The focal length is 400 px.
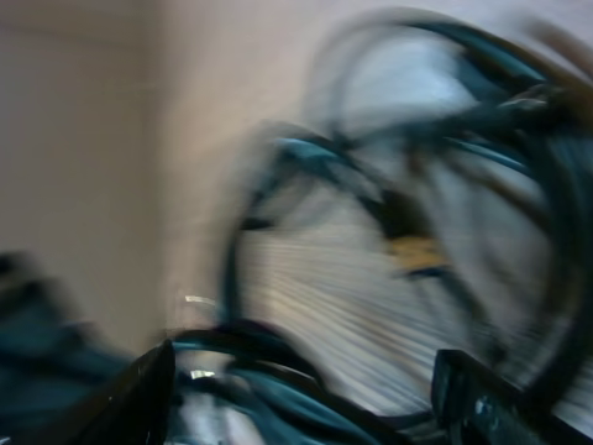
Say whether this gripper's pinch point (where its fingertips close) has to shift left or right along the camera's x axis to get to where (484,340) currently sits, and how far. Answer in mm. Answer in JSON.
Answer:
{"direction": "right", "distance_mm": 69}

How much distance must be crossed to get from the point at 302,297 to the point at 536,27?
0.689 ft

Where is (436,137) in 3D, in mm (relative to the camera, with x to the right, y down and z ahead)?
(60, -36, 168)

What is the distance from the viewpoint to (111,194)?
0.79 meters

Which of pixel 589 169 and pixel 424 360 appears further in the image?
pixel 424 360

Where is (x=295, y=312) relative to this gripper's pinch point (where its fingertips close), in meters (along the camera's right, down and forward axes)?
(-0.003, 0.031, 0.200)

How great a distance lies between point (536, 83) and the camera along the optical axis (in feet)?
0.42

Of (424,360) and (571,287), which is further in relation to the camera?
(424,360)

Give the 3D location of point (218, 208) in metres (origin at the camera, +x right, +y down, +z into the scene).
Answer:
(-0.089, -0.016, 0.460)

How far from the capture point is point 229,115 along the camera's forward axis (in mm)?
415

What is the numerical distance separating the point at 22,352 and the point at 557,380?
186mm

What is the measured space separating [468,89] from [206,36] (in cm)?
40.9

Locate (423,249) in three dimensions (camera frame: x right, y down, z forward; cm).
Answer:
(5.7, 1.2, 17.8)

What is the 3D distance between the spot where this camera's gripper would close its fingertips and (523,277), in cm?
8.8

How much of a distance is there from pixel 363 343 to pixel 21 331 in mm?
159

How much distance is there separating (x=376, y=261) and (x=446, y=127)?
77 mm

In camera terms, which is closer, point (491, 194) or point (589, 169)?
point (589, 169)

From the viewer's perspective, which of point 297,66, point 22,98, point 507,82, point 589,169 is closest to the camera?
point 589,169

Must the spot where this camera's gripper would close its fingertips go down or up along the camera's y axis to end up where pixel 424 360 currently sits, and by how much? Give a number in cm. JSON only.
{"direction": "down", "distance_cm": 2.8}

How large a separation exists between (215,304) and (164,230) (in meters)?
0.36

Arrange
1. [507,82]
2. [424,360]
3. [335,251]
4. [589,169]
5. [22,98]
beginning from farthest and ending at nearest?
[22,98] > [335,251] > [424,360] > [507,82] > [589,169]

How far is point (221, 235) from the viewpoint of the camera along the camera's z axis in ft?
1.49

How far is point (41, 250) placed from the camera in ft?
2.43

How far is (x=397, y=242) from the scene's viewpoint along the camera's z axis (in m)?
0.19

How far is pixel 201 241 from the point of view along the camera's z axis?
538 mm

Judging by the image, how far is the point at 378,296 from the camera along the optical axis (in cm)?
20.7

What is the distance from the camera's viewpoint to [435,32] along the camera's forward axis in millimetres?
166
